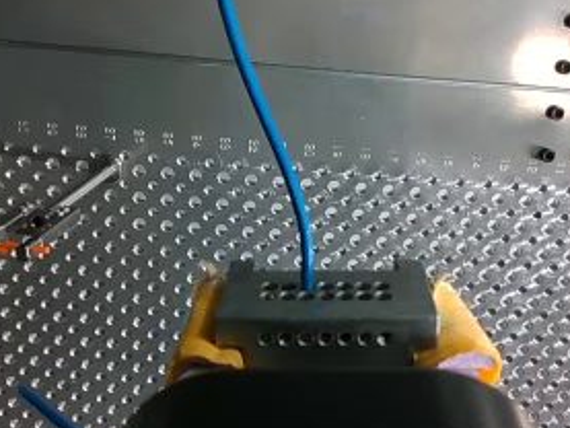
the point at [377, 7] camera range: 40.7 centimeters
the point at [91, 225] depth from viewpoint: 46.2 centimeters
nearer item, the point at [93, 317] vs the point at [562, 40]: the point at [562, 40]
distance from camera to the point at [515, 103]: 42.2 centimeters
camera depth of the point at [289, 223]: 45.7 centimeters
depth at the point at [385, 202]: 44.8 centimeters
